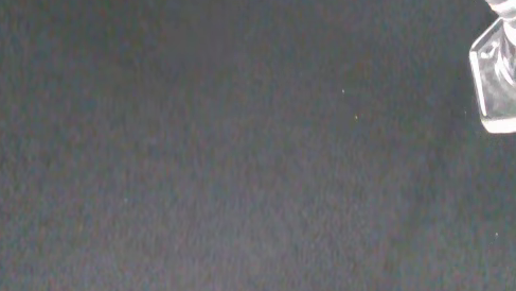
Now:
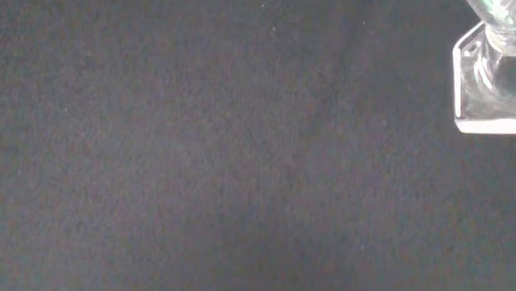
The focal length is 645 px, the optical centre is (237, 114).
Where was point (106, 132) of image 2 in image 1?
[168, 227]
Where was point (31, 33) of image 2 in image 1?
[94, 117]
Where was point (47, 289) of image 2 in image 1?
out of view
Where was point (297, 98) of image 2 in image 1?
[385, 198]
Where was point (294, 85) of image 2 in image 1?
[381, 182]
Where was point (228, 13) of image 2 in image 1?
[303, 99]
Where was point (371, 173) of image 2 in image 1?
out of view
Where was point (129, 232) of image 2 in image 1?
out of view
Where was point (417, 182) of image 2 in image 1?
out of view
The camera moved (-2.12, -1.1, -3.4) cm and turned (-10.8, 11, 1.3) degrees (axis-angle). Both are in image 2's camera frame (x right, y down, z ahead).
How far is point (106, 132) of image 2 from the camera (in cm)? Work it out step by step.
Same point in image 1: (168, 227)
Lens distortion: small
Without the rotation = (168, 227) rotated by (10.8, -11, -1.3) degrees = (42, 109)
Shift in x = 42 - 106 = -64 px
Pixels from centre = 42 - 237 = -195 px
Depth = (focal length * move right - pixels from centre * move ahead) / shift = (645 * (-2.12) - (-195) * (-3.4)) / (-64) = (-1367.4 - 663) / (-64) = -2030.4 / (-64) = 31.7 cm
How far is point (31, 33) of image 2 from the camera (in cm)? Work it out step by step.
Same point in image 1: (94, 117)
Lens distortion: small
Without the rotation = (94, 117) rotated by (10.8, -11, -1.3) degrees = (-49, -5)
Shift in x = -49 - 31 = -80 px
Pixels from centre = -49 - 237 = -286 px
Depth = (focal length * move right - pixels from centre * move ahead) / shift = (645 * (-2.12) - (-286) * (-3.4)) / (-80) = (-1367.4 - 972.4) / (-80) = -2339.8 / (-80) = 29.2 cm
